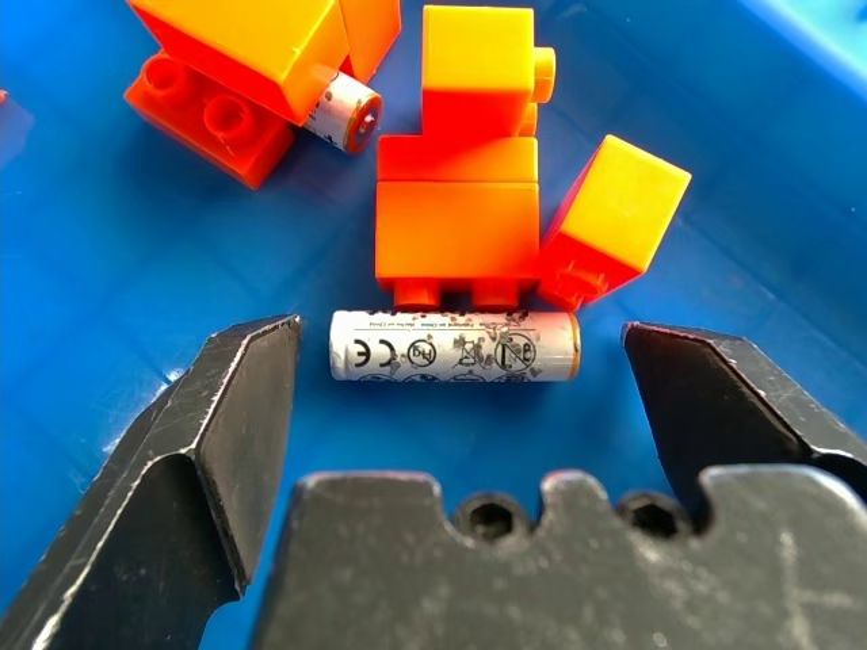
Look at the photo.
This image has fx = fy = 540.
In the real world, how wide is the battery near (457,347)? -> The width of the battery near (457,347) is 1.3 cm.
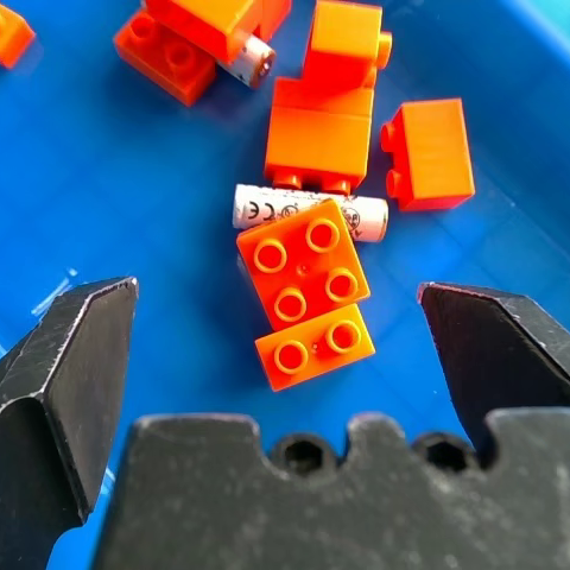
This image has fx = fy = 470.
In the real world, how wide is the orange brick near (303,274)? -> The width of the orange brick near (303,274) is 3.1 cm.
